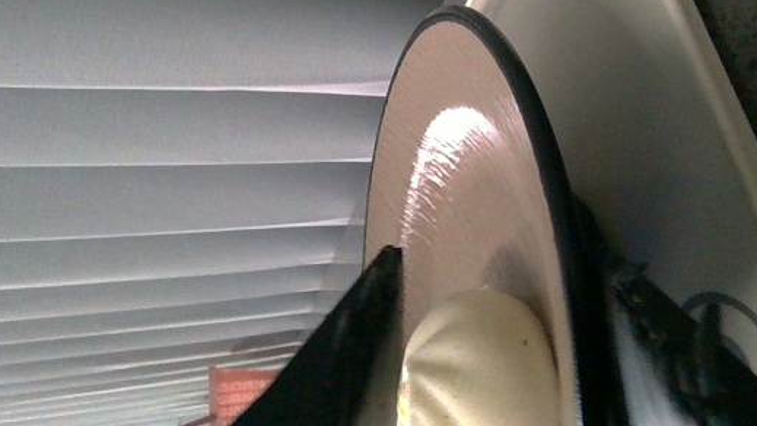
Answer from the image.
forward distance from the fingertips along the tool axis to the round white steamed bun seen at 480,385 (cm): 1.5
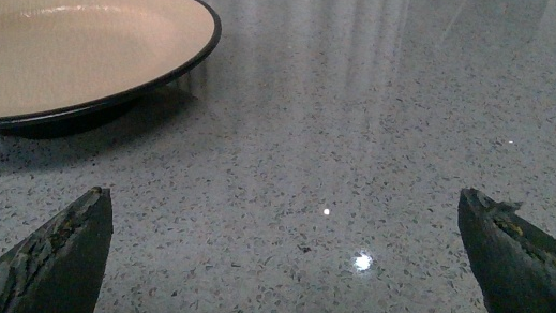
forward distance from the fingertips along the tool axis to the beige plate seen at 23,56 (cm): 21.6
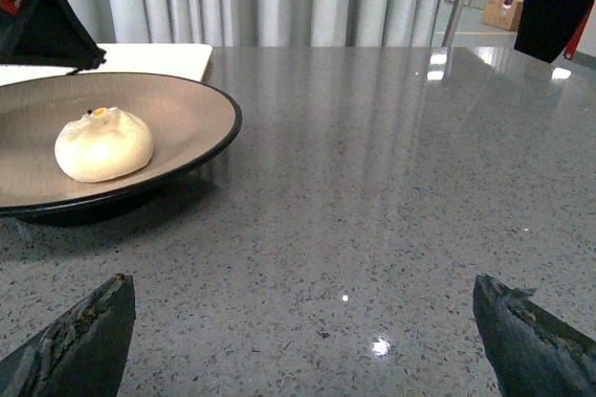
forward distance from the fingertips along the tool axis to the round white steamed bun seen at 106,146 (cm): 15.4
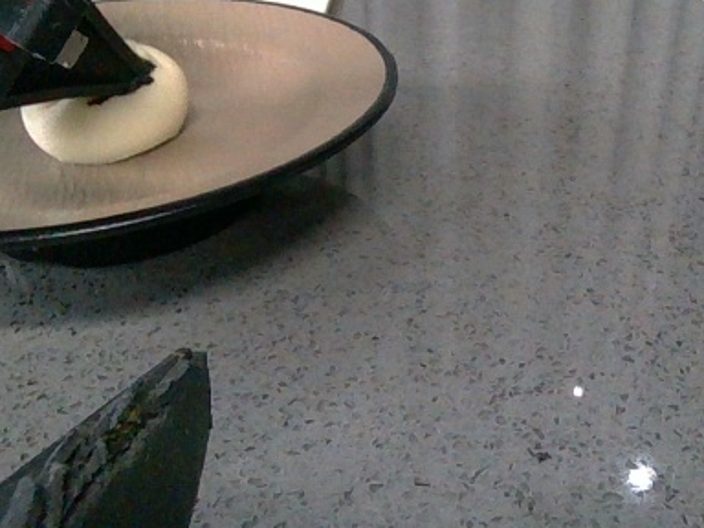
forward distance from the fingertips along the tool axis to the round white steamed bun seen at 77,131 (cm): 19.0
